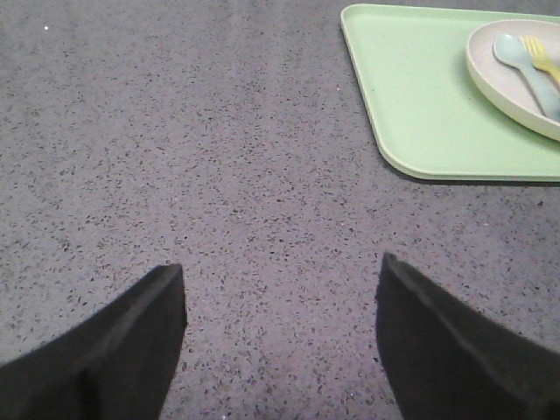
Q1. Looking at this photo, is point (465, 221) or point (130, 346) farther from where the picture was taken?
A1. Point (465, 221).

Q2. What's the distance from my viewpoint to point (238, 320)?
A2. 0.236 meters.

Q3. Which sits further from the lens, point (361, 176) or point (298, 352)?
A3. Point (361, 176).

